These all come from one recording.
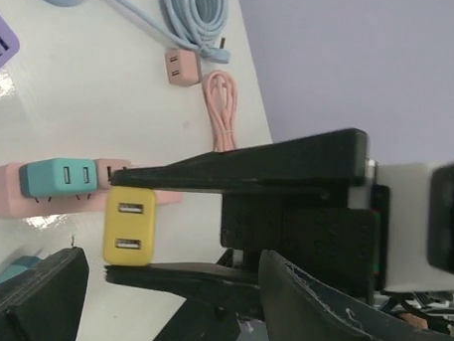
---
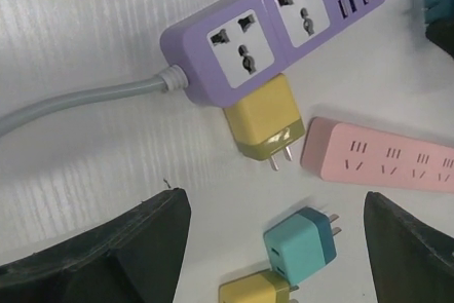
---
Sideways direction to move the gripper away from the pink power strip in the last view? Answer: left
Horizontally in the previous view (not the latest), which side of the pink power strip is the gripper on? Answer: right
